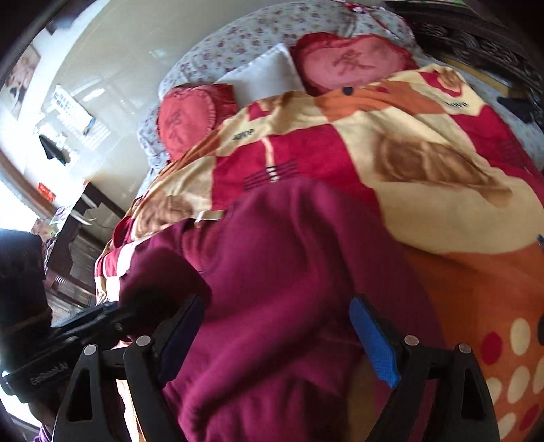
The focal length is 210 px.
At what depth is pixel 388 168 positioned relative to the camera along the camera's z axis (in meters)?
0.24

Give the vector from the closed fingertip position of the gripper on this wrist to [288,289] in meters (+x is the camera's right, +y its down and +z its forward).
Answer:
(0.011, 0.004, 0.040)

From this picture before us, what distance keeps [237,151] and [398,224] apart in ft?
1.11

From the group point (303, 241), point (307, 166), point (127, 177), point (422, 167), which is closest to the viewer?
point (303, 241)

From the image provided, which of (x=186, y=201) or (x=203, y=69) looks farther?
(x=203, y=69)

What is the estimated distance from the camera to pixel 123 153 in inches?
45.06

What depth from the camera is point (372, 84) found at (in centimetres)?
33.9

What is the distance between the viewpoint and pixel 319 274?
16.0cm

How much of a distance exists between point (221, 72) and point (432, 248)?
2.843 feet

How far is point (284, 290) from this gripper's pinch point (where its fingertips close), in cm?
4.4

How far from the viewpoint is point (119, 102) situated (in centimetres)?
82.6

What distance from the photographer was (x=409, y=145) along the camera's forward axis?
24.1cm

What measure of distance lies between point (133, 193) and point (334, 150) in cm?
175.9

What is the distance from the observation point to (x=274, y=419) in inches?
5.36

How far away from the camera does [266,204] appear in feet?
0.74

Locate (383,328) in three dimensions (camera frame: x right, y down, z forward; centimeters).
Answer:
(4.9, 3.9, 7.9)

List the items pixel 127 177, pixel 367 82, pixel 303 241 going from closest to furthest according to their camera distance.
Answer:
pixel 303 241 → pixel 367 82 → pixel 127 177

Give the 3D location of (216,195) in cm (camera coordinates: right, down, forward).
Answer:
(-11.1, -8.8, 39.0)

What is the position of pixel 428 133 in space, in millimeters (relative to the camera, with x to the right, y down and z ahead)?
(247, -170, 232)

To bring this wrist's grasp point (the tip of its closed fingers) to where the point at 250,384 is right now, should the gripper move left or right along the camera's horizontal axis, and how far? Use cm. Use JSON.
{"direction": "left", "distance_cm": 2.2}

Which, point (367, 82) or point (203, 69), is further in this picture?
point (203, 69)

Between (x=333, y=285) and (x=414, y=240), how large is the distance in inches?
3.72

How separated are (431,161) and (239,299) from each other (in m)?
0.31

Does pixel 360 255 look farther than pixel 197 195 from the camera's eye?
No

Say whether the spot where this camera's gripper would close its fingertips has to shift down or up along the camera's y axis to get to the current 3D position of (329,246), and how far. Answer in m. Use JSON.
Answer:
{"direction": "up", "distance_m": 0.032}

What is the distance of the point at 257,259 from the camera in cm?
19.5

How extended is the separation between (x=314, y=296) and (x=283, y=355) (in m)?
0.06
